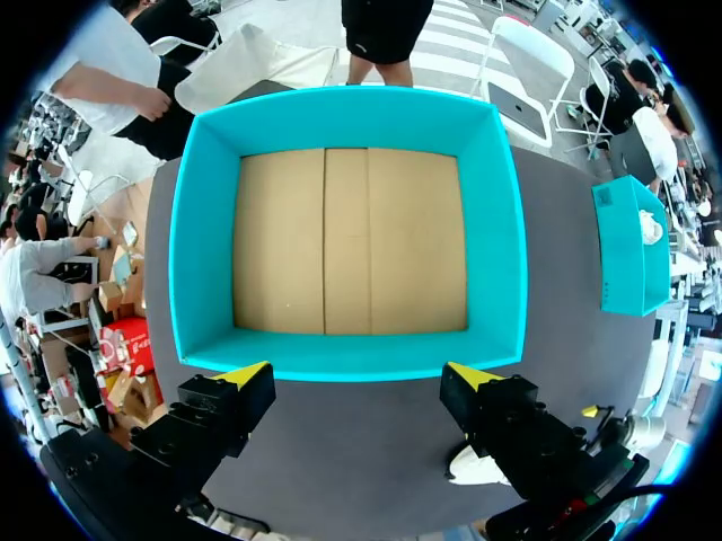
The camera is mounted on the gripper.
Input: Roughly how far is the spot at (498, 334) from the spot at (349, 418) in the actual scene?
Output: roughly 262 mm
Input: the depth at the spot at (498, 334)?
Output: roughly 244 mm
Input: How far from the camera would you say the spot at (475, 437) is?
Output: roughly 65 mm
Input: How far from the camera would you say the spot at (199, 249) is?
Output: roughly 245 mm
Input: What's the distance to the spot at (392, 342) from the camera position?
Output: roughly 295 mm
Input: Distance from camera to the spot at (459, 436): does it exceed 150 mm?
Output: yes
Input: How far does the camera sit from the spot at (270, 348)?
Output: roughly 261 mm
